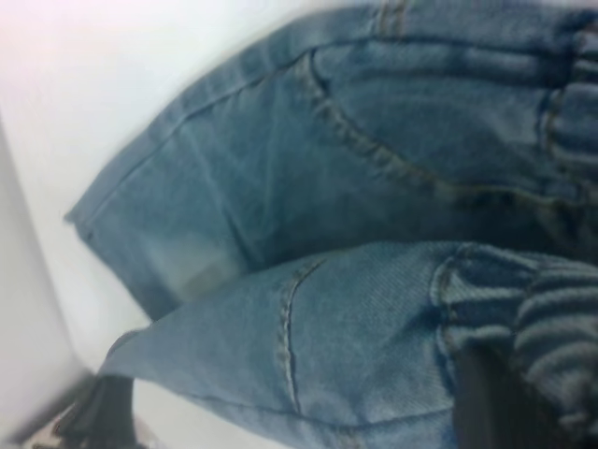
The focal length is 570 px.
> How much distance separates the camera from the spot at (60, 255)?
Roughly 661 millimetres from the viewpoint.
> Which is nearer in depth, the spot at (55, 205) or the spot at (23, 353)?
The nearer one is the spot at (55, 205).
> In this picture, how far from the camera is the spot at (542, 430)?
That's 89 millimetres.
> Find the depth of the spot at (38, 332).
815 millimetres or so.
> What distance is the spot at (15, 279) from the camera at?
It's roughly 697 millimetres from the lens.
